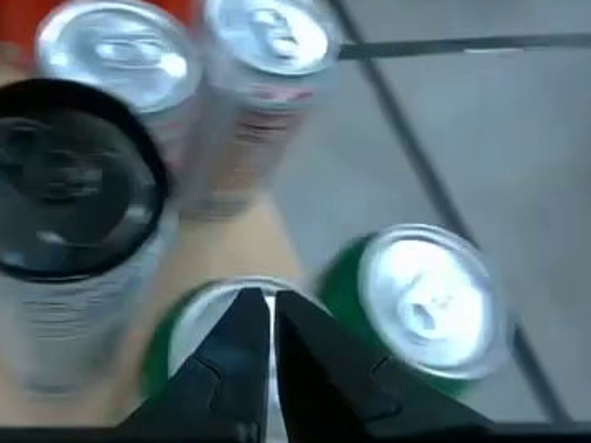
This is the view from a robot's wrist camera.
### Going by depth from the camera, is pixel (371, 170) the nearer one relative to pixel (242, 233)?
no

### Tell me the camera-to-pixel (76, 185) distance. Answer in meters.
0.119

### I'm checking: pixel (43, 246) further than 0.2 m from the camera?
no

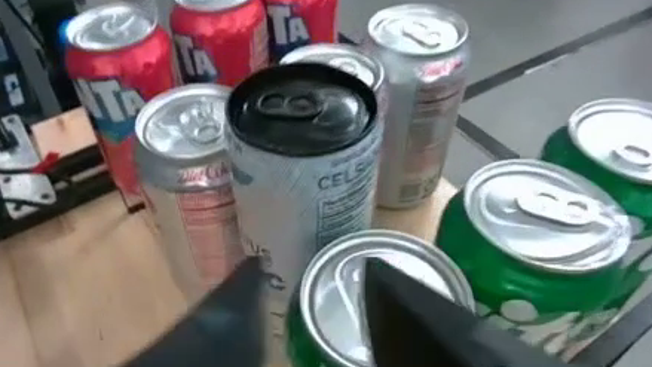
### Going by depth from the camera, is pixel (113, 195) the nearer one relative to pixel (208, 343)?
no

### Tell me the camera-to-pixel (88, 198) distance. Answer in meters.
0.529

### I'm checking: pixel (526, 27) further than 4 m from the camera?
no

